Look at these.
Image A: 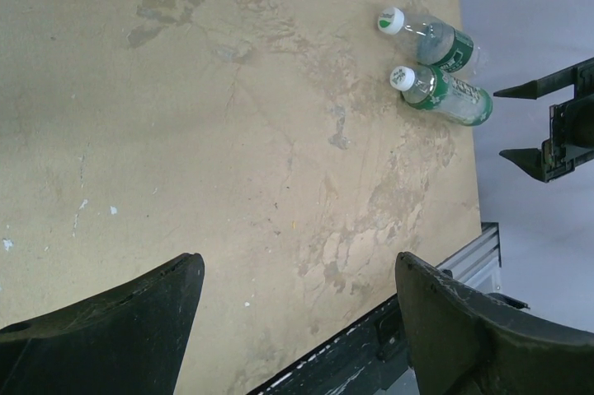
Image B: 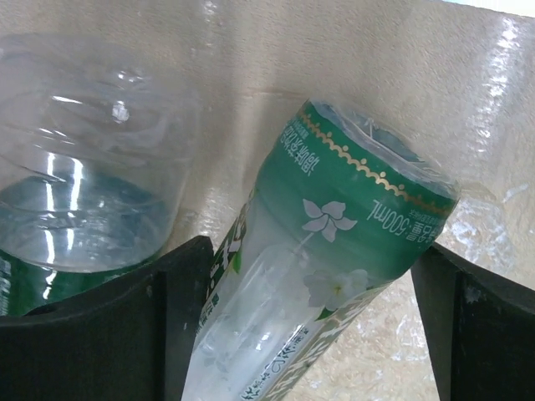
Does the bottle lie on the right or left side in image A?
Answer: Right.
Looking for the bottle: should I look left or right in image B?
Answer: Left.
